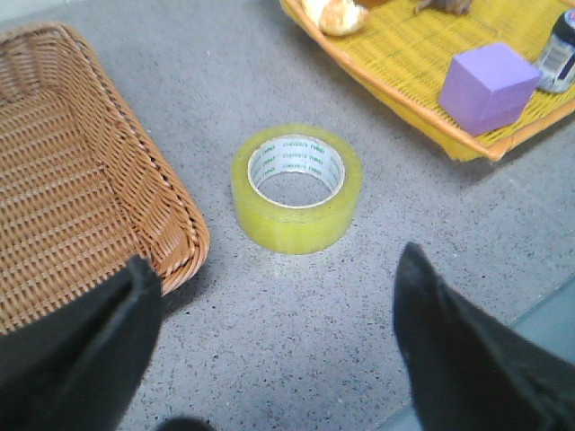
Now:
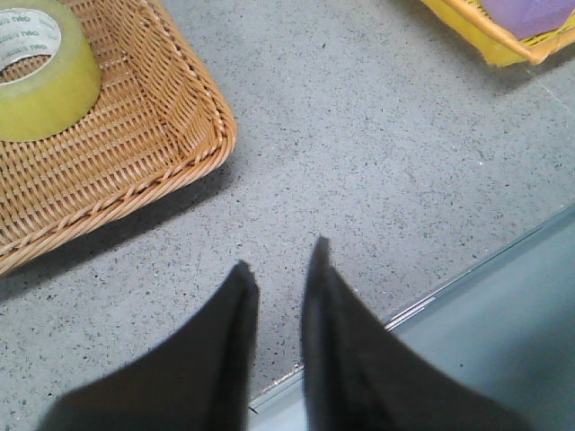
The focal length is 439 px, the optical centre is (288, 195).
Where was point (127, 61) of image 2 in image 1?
[102, 170]
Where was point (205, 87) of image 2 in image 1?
[178, 197]
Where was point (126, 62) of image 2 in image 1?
[102, 171]
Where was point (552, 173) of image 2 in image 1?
[526, 262]
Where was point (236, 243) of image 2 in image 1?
[212, 355]
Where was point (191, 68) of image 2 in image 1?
[165, 178]
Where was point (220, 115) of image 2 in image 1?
[193, 224]
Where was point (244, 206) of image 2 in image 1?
[220, 313]
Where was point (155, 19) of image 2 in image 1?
[131, 133]
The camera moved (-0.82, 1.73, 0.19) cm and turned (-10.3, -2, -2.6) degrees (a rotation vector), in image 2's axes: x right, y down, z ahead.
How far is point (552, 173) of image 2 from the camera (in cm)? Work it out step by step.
Match in image 1: (526, 262)
Lens distortion: small
Corrected for the turn = (526, 262) rotated by (10.3, 2, 2.6) degrees = (541, 194)
Shift in y = 194 - 173 = 21 px
Pixels from centre = 194 - 195 = -1 px
Depth = (focal length * move down - pixels from centre * move ahead) / shift = (439 * 1.73 - (-1) * 0.19) / 21 = (759.47 - (-0.19)) / 21 = 759.66 / 21 = 36.2 cm
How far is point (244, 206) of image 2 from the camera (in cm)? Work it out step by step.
Match in image 1: (220, 313)
Lens distortion: small
Corrected for the turn = (220, 313) rotated by (10.3, 2, 2.6) degrees = (234, 228)
Shift in y = 228 - 206 = 22 px
Pixels from centre = 228 - 195 = 33 px
Depth = (focal length * move down - pixels from centre * move ahead) / shift = (439 * 1.73 - 33 * 0.19) / 22 = (759.47 - 6.27) / 22 = 753.2 / 22 = 34.2 cm
